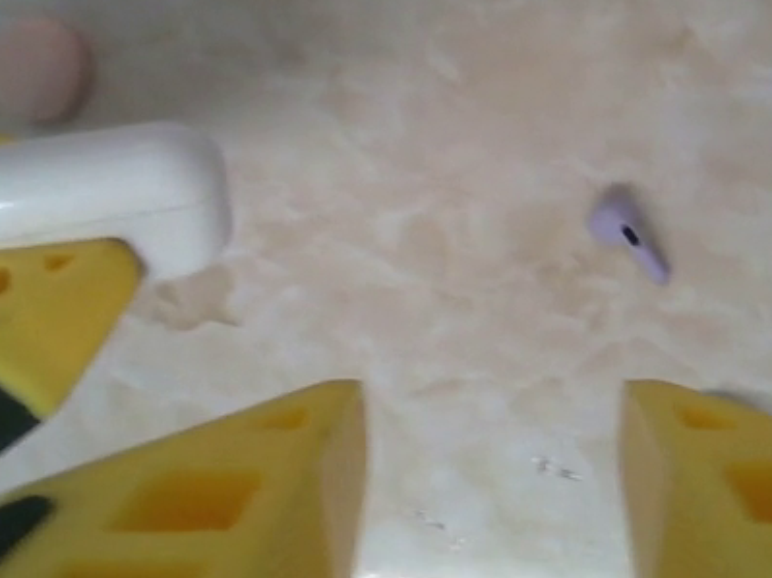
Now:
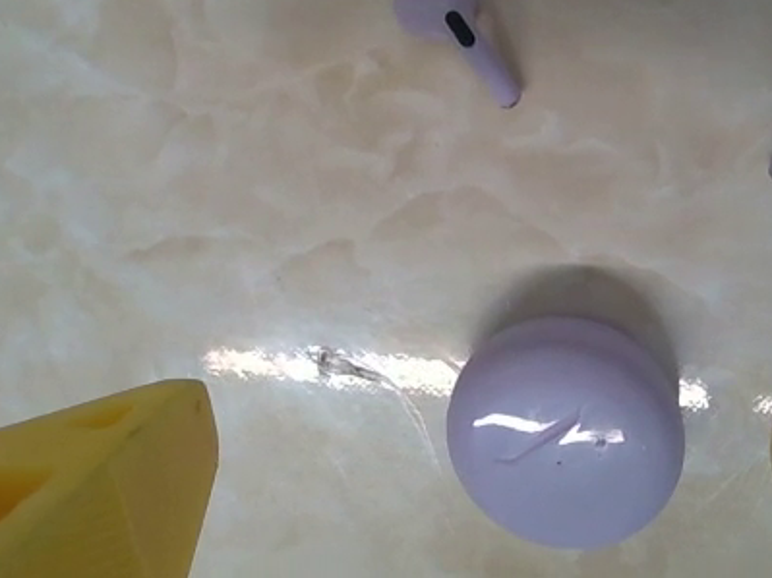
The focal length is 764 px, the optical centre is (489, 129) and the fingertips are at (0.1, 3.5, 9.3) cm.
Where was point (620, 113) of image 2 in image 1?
[733, 285]
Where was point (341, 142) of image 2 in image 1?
[554, 311]
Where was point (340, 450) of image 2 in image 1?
[554, 538]
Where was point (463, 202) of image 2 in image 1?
[635, 348]
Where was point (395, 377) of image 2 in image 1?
[592, 477]
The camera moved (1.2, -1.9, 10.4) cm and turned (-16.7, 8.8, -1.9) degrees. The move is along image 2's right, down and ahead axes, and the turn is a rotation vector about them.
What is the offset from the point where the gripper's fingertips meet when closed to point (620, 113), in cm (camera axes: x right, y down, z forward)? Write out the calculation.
Match in image 1: (733, 285)
Lens distortion: small
Without the rotation = (733, 285) rotated by (16.7, -8.8, 1.9) degrees = (604, 64)
Shift in y = 64 - 113 = -49 px
Pixels from centre = 64 - 129 = -65 px
Depth = (focal length * move down - pixels from centre * move ahead) / shift = (764 * (-1.9) - (-65) * 10.4) / (-49) = (-1451.6 - (-676)) / (-49) = -775.6 / (-49) = 15.8 cm
Right of the camera = (x - centre x) * depth / focal length = (620 - 489) * 15.8 / 764 = 2.7 cm
Down from the camera = (y - centre y) * depth / focal length = (113 - 129) * 15.8 / 764 = -0.3 cm
From the fingertips = (right, down, depth) - fingertips = (2.7, -0.3, 15.8) - (0.1, 3.5, 9.3) = (2.6, -3.8, 6.5) cm
Between the fingers? no
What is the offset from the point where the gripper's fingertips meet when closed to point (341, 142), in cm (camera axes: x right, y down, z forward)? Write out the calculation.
Match in image 1: (554, 311)
Lens distortion: small
Without the rotation = (554, 311) rotated by (16.7, -8.8, 1.9) degrees = (433, 85)
Shift in x = 433 - 341 = 92 px
Pixels from centre = 433 - 489 = -56 px
Depth = (focal length * move right - pixels from centre * move ahead) / shift = (764 * 1.2 - (-56) * 10.4) / 92 = (916.8 - (-582.4)) / 92 = 1499.2 / 92 = 16.3 cm
Right of the camera = (x - centre x) * depth / focal length = (341 - 489) * 16.3 / 764 = -3.2 cm
Down from the camera = (y - centre y) * depth / focal length = (142 - 129) * 16.3 / 764 = 0.3 cm
From the fingertips = (right, down, depth) - fingertips = (-3.2, 0.3, 16.3) - (0.1, 3.5, 9.3) = (-3.3, -3.2, 7.0) cm
Between the fingers? no
